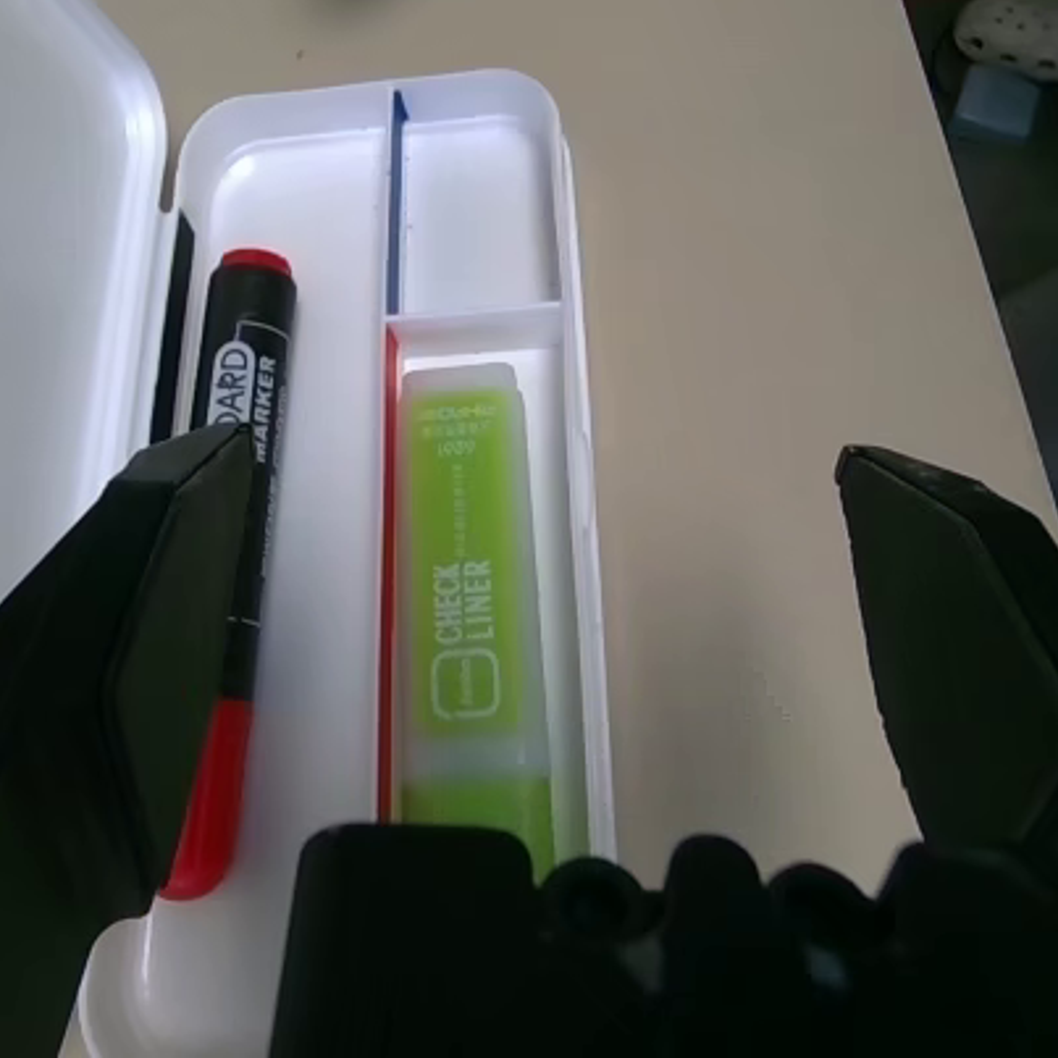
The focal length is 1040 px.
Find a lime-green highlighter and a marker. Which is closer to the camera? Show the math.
Lime-green highlighter: at (471, 670), depth ≈ 17.6 cm
Marker: at (250, 290), depth ≈ 21.2 cm
Depths: 17.6 < 21.2
Closer to the camera: lime-green highlighter
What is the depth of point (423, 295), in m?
0.227
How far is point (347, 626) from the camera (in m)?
0.197
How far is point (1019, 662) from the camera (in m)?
0.088
